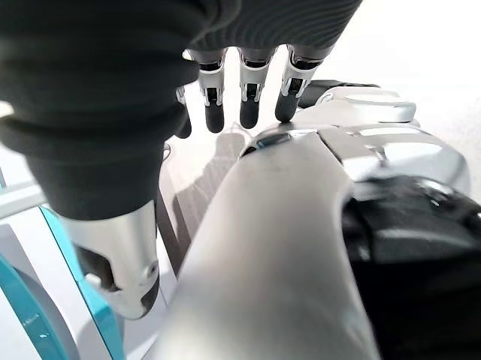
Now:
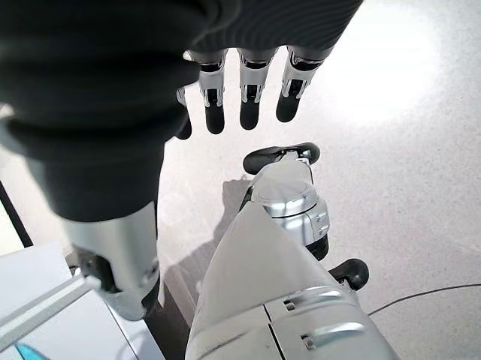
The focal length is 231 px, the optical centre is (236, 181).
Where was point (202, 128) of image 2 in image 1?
hidden
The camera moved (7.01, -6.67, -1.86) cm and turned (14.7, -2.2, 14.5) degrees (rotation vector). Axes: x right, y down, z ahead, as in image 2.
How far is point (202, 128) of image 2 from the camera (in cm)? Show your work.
Same point in image 1: hidden, so can't triangulate
Depth ≈ 75.5 cm
